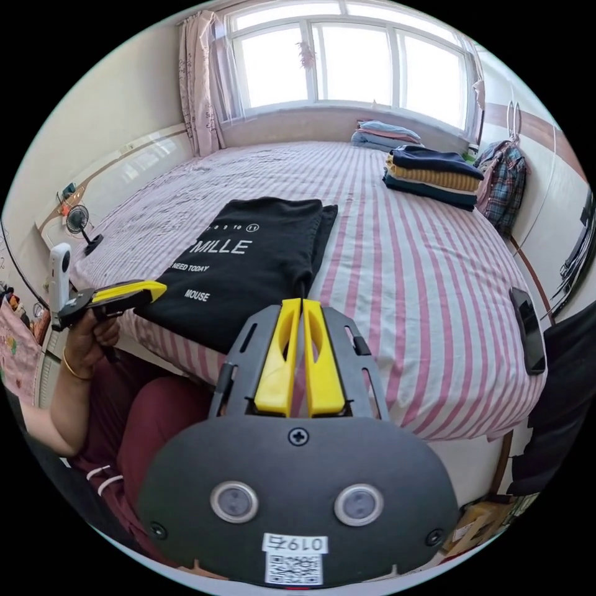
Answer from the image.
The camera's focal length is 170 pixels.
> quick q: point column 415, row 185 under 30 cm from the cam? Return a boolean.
false
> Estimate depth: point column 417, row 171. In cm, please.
around 44.5 cm
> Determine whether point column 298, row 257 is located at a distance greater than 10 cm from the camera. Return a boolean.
true
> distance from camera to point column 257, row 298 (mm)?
around 257 mm
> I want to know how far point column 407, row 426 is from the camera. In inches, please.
around 7.4 in
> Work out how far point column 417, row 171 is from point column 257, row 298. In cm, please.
around 71.9 cm
